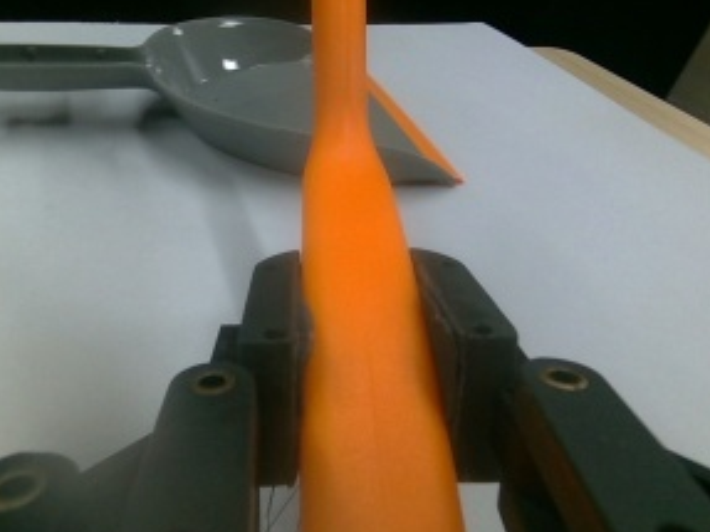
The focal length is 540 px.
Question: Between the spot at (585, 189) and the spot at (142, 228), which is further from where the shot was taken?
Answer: The spot at (585, 189).

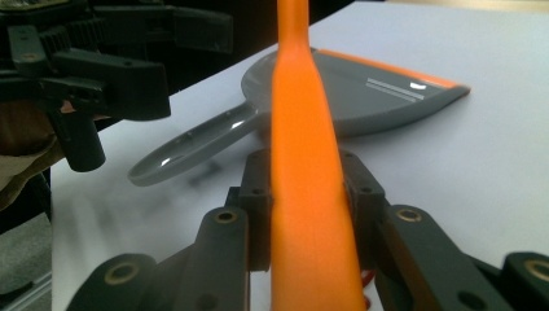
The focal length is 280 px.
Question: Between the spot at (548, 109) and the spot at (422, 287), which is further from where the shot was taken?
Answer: The spot at (548, 109).

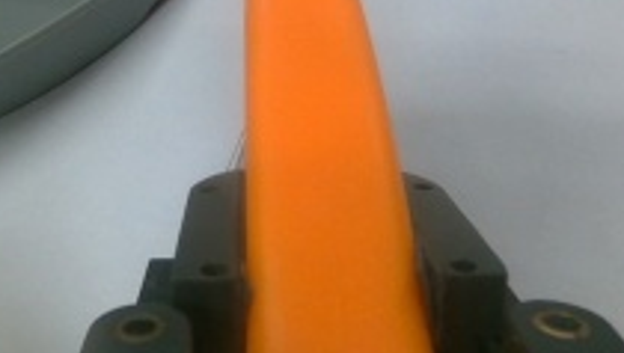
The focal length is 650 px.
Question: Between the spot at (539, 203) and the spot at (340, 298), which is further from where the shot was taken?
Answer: The spot at (539, 203).

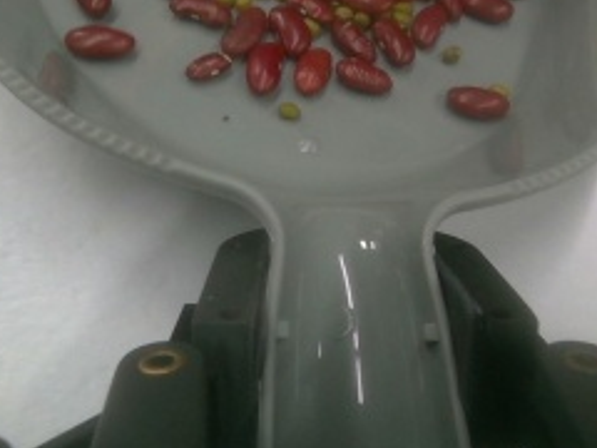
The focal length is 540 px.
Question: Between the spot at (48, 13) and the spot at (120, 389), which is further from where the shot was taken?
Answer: The spot at (48, 13).

